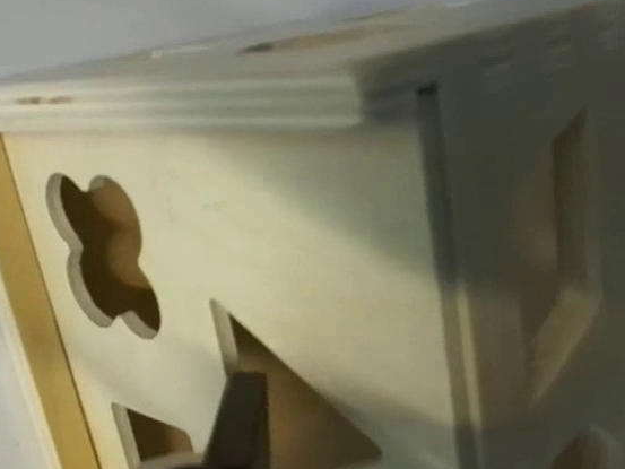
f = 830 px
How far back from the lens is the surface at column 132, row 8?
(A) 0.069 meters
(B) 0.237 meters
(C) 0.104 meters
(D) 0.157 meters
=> (B)
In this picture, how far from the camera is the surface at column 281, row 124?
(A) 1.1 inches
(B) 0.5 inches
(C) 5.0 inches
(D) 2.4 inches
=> (C)
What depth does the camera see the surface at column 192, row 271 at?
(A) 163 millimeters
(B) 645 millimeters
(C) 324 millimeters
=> (A)
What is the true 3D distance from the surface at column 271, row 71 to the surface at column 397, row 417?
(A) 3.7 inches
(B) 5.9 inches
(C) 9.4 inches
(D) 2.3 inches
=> (D)
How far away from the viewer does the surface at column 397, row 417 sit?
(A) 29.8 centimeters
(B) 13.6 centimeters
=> (B)
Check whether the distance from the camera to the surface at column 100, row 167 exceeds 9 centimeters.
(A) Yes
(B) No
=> (A)
